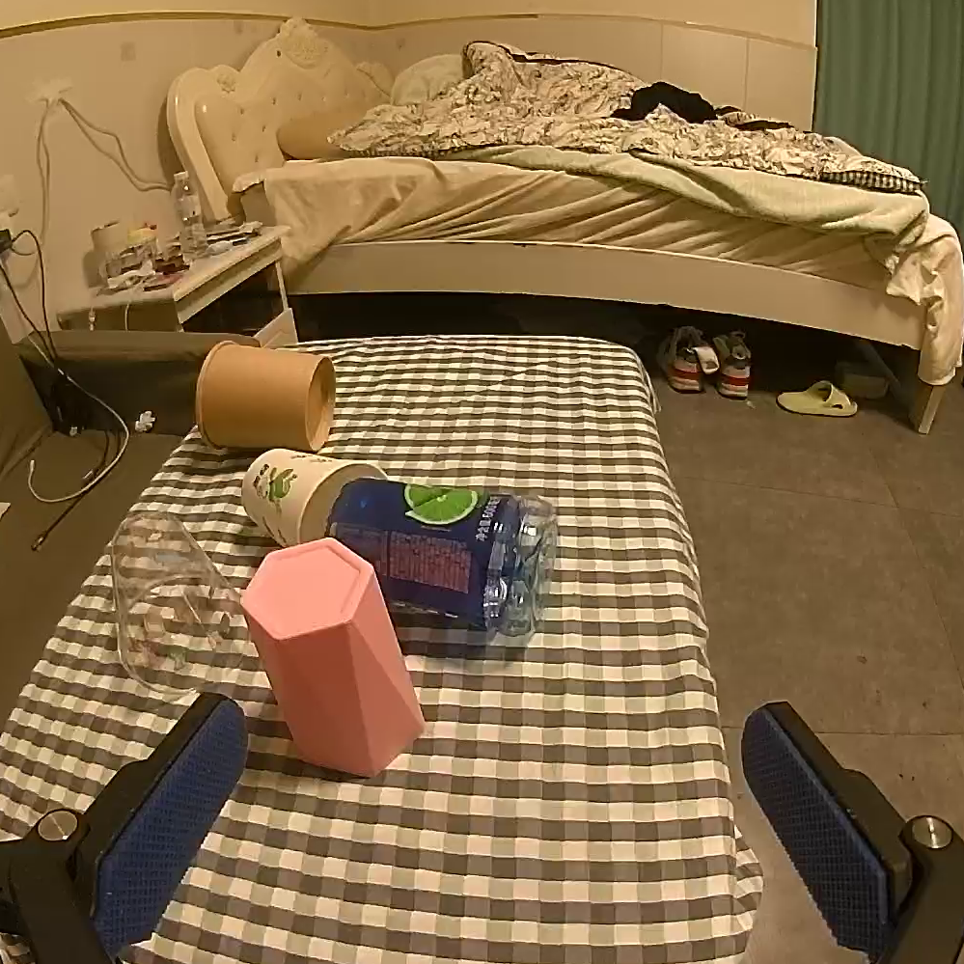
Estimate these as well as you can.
The brown paper cup located at (259, 397) is the goal: which vertical direction on screen gets the blue bottle located at (462, 554) there? Answer: up
Which side of the image would the blue bottle located at (462, 554) move toward on its way to the brown paper cup located at (259, 397), the left or the right? Answer: left
The blue bottle located at (462, 554) is fixed in place; which horizontal direction should the cluttered white nightstand located at (216, 275) be shifted to reach it? Answer: right
Is the pink cup located at (313, 606) closer to the camera or farther from it than the brown paper cup located at (259, 397)? Answer: closer
Does the blue bottle located at (462, 554) measure less than 14 cm in width? Answer: Yes.
The pink cup located at (313, 606) won't move. To reach it, does the brown paper cup located at (259, 397) go up or down in the image? Answer: down
Does the pink cup located at (313, 606) need to move down or up in the image so that it reaches the cluttered white nightstand located at (216, 275)? Answer: up
